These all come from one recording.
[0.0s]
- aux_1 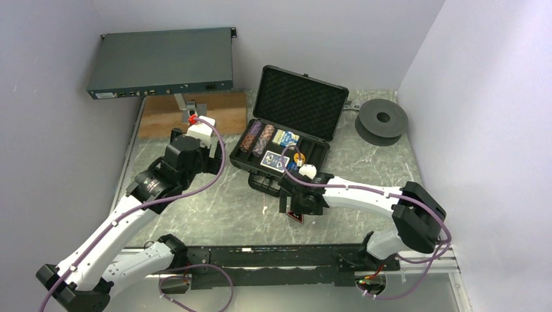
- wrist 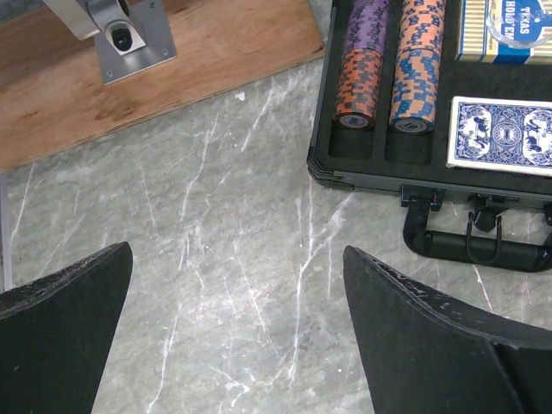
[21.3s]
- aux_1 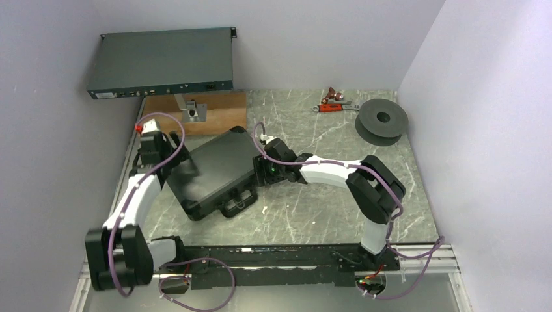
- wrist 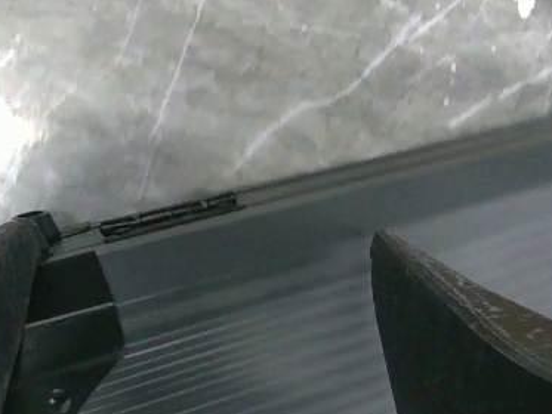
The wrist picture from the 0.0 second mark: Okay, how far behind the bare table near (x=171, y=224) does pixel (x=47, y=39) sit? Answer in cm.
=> 6.7
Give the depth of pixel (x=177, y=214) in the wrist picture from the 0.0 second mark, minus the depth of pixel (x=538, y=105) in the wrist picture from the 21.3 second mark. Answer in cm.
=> 11.4
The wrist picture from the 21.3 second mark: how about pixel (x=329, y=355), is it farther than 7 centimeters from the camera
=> yep
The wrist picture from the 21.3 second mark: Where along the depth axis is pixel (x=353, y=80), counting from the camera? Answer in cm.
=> 27.1
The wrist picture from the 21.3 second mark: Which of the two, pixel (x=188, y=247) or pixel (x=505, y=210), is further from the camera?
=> pixel (x=505, y=210)
